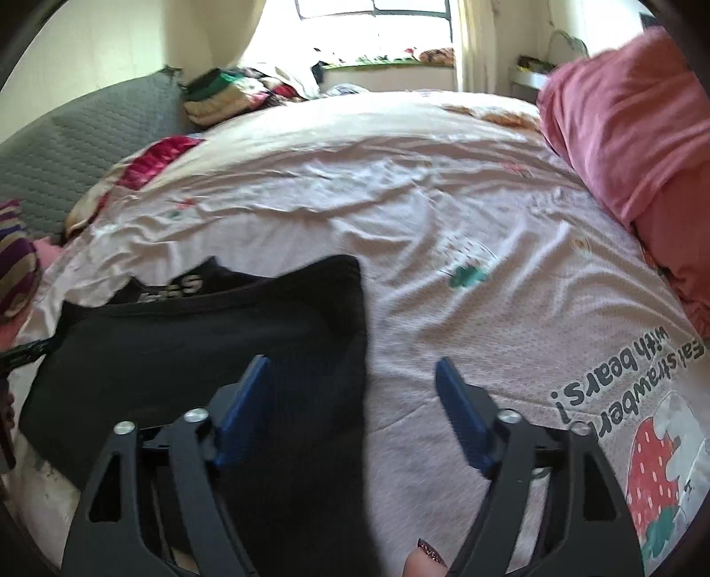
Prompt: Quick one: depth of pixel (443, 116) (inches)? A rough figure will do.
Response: 27 inches

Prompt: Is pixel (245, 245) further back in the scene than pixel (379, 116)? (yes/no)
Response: No

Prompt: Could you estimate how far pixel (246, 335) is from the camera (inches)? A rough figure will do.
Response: 7 inches

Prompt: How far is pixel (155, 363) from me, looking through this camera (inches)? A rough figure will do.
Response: 7 inches

